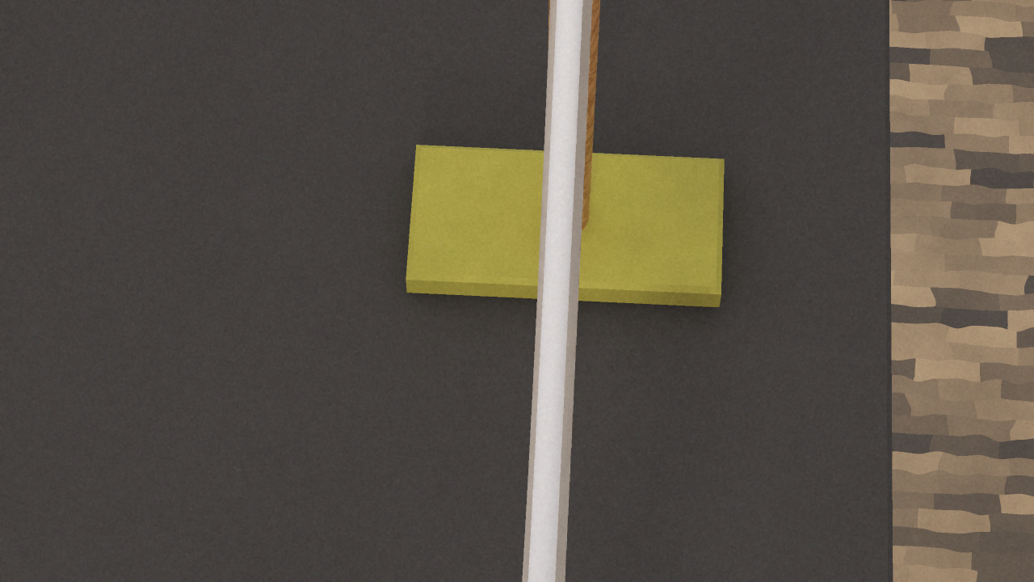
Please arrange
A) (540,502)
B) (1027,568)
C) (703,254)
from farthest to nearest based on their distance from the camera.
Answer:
(1027,568) > (703,254) > (540,502)

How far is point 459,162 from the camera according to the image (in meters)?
1.006

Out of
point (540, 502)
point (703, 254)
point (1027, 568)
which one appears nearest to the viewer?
point (540, 502)

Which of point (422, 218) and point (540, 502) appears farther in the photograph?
point (422, 218)

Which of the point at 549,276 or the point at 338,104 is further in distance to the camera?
the point at 338,104

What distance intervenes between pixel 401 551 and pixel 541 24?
0.220 metres

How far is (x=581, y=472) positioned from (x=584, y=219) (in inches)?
3.63

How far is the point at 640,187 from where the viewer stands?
39.42 inches

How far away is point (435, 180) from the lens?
1.003m

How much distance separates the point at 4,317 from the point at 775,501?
11.34 inches

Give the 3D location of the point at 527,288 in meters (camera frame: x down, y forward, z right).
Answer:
(-0.001, 0.989, 0.004)

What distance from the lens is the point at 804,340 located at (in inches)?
39.03

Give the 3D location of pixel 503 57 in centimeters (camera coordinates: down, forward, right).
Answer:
(-8.9, 104.2, -0.5)

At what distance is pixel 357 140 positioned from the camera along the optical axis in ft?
3.369

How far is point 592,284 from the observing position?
986mm

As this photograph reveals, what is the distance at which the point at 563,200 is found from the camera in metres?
0.672

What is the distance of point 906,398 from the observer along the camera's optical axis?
5.942 ft

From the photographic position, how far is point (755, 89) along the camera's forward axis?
1.036m

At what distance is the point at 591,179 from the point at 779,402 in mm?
108

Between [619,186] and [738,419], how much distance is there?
0.097m

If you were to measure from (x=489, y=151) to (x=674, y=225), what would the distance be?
75 mm

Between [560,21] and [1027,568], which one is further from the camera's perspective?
[1027,568]

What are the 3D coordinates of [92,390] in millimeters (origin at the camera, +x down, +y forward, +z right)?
(36, 983, -153)
